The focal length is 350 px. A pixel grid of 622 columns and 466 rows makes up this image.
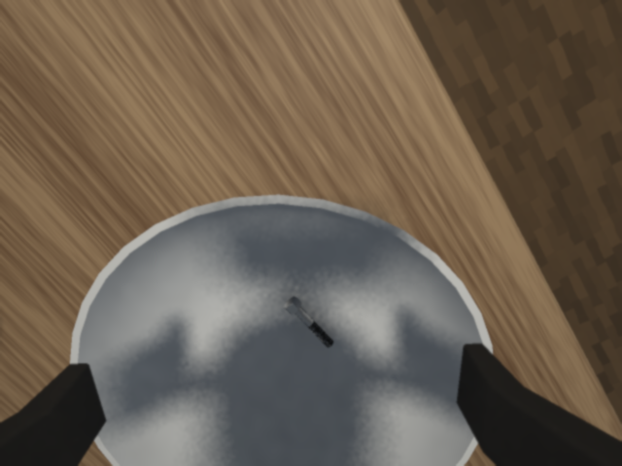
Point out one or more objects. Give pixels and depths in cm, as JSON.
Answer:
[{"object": "bolt", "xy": [307, 320], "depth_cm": 18.0}, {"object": "bowl", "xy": [254, 365], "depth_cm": 19.7}]

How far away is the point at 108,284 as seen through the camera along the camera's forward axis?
13.5cm

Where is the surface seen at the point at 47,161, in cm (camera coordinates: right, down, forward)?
(-12.5, -3.4, 16.8)

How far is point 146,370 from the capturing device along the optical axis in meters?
0.17

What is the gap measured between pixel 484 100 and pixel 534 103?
0.387 feet

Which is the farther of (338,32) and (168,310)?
(168,310)

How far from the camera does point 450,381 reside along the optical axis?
161 millimetres

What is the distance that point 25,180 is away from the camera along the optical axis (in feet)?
0.56

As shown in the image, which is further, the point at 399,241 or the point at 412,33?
the point at 412,33

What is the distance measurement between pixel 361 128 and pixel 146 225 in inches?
4.52

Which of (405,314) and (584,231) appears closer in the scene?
(405,314)

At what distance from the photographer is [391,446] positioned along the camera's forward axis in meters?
0.18

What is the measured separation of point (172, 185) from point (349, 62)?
99 millimetres

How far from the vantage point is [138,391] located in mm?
172

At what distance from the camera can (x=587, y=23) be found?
2.588 feet

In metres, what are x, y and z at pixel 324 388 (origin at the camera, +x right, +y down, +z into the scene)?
(0.007, 0.088, 0.200)

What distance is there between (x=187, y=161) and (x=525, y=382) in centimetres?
21.9

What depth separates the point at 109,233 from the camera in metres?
0.18
